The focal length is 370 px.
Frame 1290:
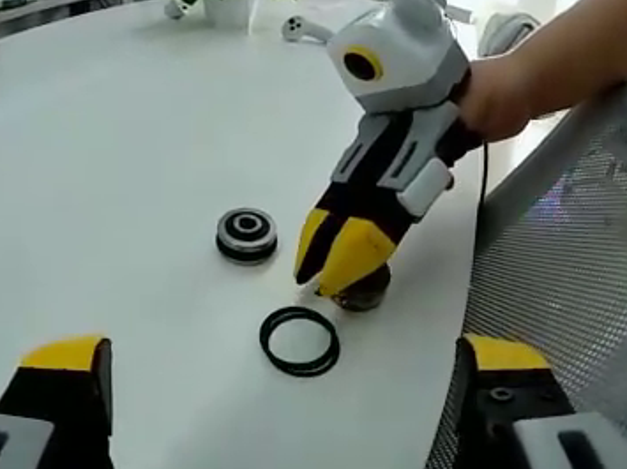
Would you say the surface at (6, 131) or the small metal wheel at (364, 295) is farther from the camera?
surface at (6, 131)
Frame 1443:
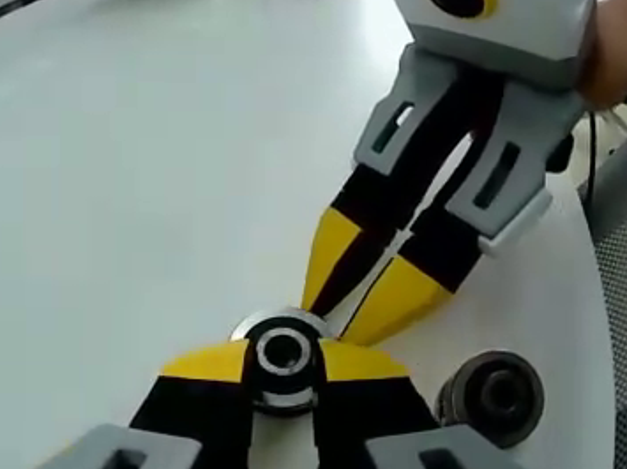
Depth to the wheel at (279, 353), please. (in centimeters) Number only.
13.7
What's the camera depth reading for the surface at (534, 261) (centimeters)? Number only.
18.5
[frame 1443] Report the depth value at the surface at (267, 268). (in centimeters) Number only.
17.7
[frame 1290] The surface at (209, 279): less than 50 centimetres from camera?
yes
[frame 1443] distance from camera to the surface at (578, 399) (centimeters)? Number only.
13.0
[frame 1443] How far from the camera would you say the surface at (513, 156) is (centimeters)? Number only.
11.9
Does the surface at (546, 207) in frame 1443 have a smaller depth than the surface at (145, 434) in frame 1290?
yes
